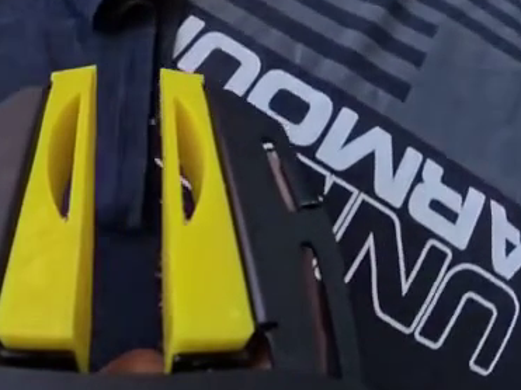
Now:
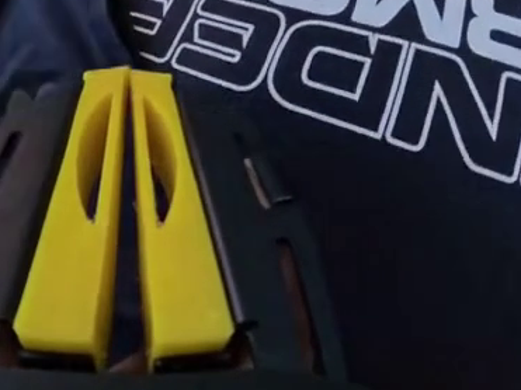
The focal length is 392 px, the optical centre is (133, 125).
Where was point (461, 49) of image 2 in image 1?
[401, 210]
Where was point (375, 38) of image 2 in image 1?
[331, 180]
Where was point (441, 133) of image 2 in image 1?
[362, 280]
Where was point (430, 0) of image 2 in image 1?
[389, 156]
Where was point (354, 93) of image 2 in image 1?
hidden
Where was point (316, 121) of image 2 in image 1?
hidden
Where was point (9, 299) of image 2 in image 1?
on the gripper
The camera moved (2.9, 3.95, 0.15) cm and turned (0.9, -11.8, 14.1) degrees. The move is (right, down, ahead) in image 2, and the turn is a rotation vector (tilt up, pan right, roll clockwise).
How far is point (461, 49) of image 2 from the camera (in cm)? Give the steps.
Same point in image 1: (401, 210)
Lens distortion: too large to triangulate
Depth ≈ 13.4 cm
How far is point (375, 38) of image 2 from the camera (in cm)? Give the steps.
Same point in image 1: (331, 180)
Lens distortion: too large to triangulate
Depth ≈ 15.6 cm
